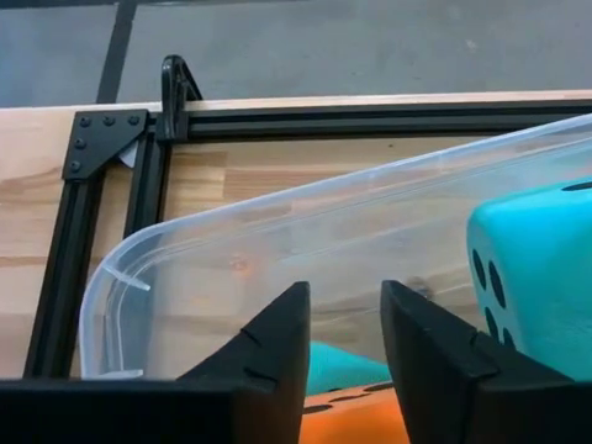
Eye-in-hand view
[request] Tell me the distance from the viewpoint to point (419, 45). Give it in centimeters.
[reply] 137.4 cm.
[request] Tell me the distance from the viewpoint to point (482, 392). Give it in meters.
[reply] 0.054 m.
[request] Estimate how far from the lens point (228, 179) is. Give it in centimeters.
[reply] 32.6 cm.
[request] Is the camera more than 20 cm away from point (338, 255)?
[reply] Yes.
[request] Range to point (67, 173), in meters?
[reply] 0.314 m.
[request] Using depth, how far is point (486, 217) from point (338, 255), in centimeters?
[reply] 16.1 cm.
